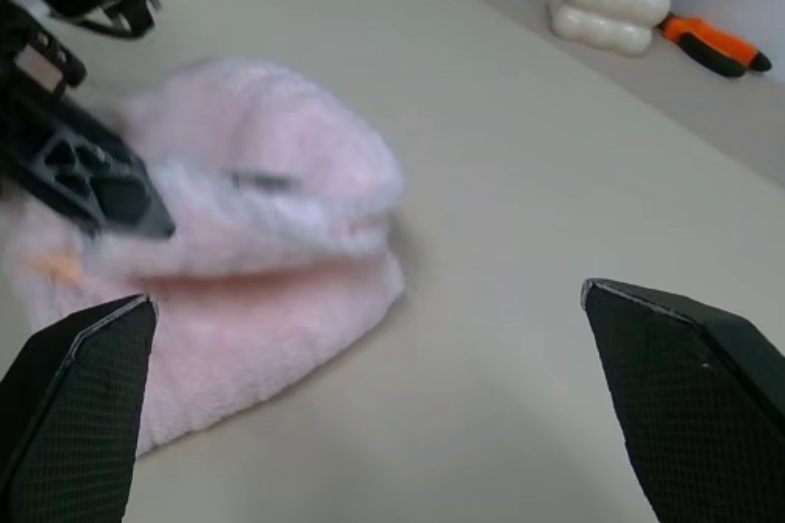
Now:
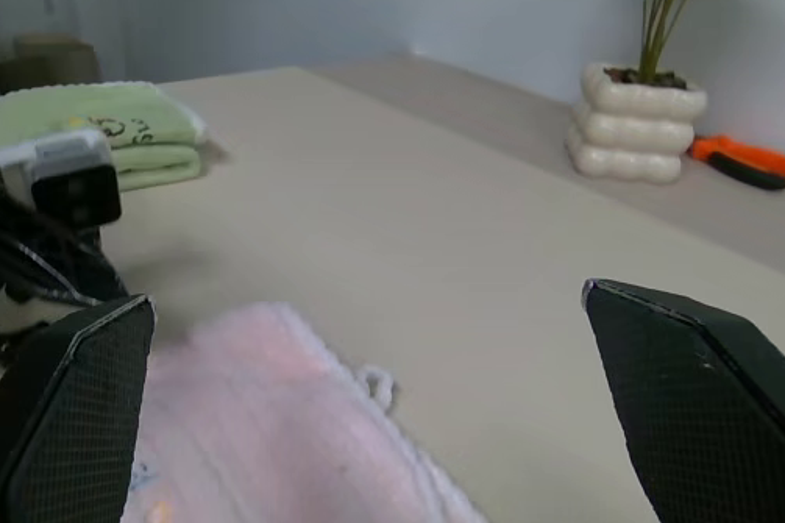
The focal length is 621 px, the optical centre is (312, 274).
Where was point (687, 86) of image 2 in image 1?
out of view
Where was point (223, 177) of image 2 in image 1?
out of view
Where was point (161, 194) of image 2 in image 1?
out of view
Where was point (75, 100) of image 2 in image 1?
out of view
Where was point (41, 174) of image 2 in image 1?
out of view
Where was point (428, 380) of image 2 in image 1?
hidden
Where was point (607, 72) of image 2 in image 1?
out of view
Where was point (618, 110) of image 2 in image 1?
out of view
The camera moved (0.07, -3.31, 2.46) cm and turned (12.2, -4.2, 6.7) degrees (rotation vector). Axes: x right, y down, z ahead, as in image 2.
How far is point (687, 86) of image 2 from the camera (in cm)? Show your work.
Same point in image 1: out of view, so can't triangulate
Depth: about 52.4 cm
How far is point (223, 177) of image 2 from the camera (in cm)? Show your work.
Same point in image 1: out of view, so can't triangulate
Depth: about 49.9 cm
